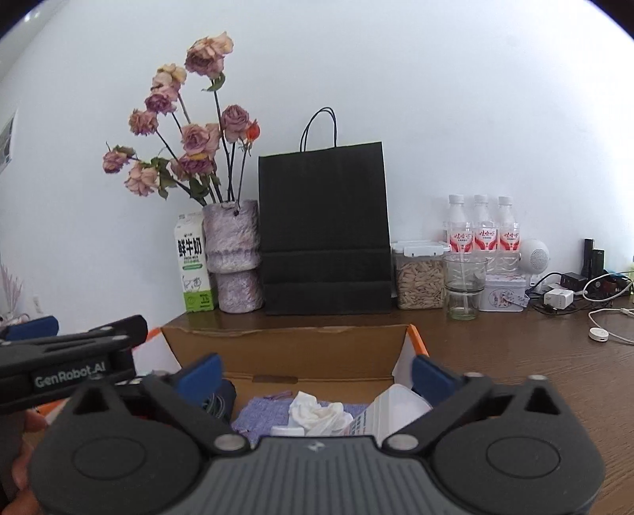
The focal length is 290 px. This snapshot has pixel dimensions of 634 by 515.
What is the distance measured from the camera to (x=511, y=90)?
1.595ft

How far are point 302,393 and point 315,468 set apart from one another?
9.77 inches

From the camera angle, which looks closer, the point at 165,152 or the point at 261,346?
the point at 261,346

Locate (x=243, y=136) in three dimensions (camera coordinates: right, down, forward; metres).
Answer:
(-0.139, -0.280, 0.490)

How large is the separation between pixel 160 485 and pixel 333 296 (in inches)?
21.37

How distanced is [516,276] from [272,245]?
50.2 cm

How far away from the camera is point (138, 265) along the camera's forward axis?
0.79 m

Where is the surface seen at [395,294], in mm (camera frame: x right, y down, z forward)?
(159, 18, 588)

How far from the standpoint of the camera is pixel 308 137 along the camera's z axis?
1.990ft

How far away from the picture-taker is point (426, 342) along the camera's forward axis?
0.42m

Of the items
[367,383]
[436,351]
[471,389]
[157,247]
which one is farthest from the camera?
[157,247]

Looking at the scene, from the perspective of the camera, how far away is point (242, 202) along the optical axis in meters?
0.58

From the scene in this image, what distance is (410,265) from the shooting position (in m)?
0.54

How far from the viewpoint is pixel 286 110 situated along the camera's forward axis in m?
0.61

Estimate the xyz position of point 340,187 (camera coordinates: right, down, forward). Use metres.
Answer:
(0.043, -0.186, 0.533)

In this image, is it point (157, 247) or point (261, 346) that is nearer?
point (261, 346)

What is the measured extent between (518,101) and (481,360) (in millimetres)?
634

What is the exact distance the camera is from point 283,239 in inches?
22.65

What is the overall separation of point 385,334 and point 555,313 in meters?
0.41

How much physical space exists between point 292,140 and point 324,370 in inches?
20.68

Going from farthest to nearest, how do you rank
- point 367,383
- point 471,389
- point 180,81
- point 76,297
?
point 76,297
point 180,81
point 367,383
point 471,389

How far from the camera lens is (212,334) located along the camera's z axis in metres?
0.35

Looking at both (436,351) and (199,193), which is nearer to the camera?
(436,351)
